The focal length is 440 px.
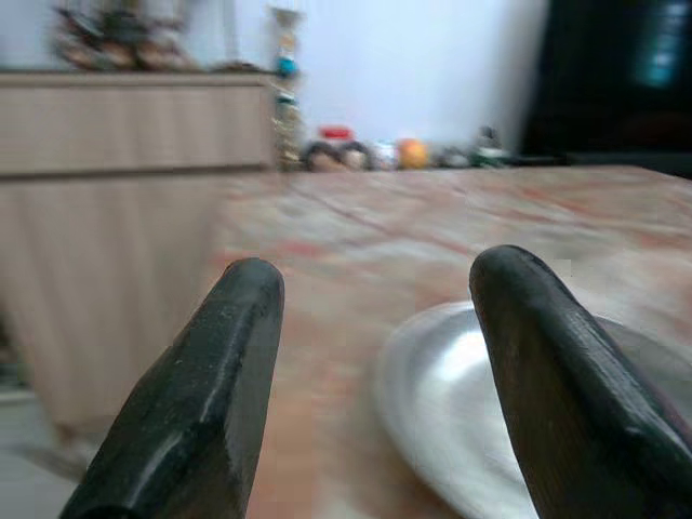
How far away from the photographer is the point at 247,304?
0.258 ft

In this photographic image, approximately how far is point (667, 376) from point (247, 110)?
785 millimetres

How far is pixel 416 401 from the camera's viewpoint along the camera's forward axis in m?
0.243

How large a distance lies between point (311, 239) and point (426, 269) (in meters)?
0.142

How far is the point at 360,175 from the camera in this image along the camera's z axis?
80.0cm

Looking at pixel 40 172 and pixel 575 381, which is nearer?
pixel 575 381

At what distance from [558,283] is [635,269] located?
17.03 inches

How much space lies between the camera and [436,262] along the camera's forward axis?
452 millimetres

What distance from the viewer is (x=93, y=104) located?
799mm

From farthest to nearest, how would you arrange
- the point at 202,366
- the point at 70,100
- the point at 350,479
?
the point at 70,100
the point at 350,479
the point at 202,366

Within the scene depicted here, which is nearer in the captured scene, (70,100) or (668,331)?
(668,331)

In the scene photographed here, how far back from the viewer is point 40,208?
84.6cm

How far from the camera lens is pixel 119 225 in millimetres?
887

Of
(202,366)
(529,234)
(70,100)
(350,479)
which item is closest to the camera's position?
(202,366)

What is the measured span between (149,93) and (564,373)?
900 mm

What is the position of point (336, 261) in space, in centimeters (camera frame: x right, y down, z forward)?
(-1.3, 0.2, 45.2)

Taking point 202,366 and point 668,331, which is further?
point 668,331

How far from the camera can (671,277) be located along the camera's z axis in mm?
426

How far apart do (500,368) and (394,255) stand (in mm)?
374

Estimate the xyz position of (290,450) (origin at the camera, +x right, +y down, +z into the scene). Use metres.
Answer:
(-0.031, 0.101, 0.231)

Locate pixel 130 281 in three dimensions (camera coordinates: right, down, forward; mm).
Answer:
(-472, 48, 945)

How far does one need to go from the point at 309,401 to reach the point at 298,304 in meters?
0.119

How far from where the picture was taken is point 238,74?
0.818 meters
